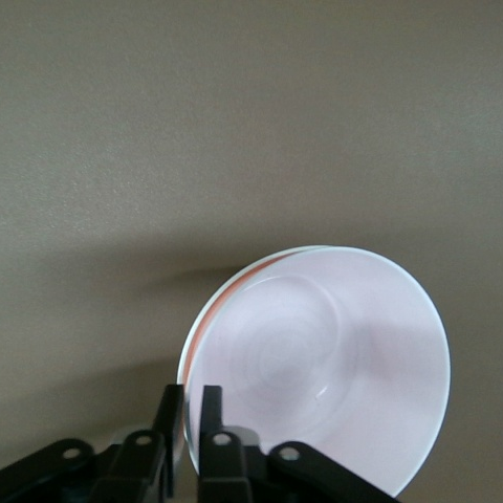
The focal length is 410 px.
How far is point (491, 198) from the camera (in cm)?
22.8
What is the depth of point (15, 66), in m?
0.184
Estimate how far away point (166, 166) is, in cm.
19.9
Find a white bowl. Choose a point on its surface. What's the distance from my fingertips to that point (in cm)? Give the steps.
Where the fingertips would meet: pixel (192, 409), depth ≈ 16.4 cm
White bowl: pixel (321, 341), depth ≈ 21.2 cm
Forward = object depth - fingertip depth = 21.2 - 16.4 = 4.8 cm
Right of the fingertips ≈ 6.4 cm
Down from the fingertips ≈ -1.8 cm
Distance = √(forward² + right² + down²) = √(4.8² + 6.4² + (-1.8)²) = 8.2 cm
